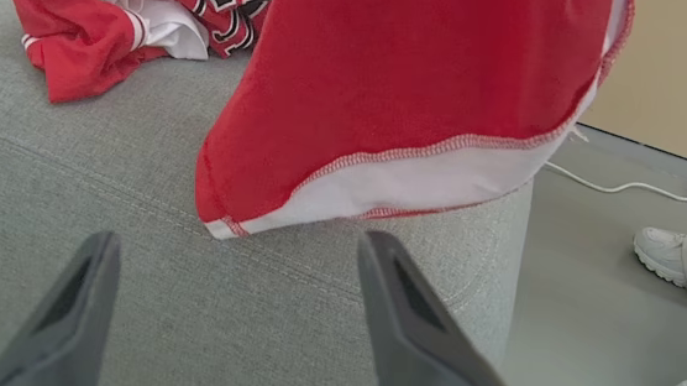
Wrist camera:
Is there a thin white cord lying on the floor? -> Yes, a thin white cord lies on the floor.
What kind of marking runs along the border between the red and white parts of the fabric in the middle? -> Overlock-style stitching
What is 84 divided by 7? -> 12
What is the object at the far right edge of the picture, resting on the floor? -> It is a white shoe.
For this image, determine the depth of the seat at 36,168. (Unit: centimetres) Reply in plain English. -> Approximately 36.8 centimetres.
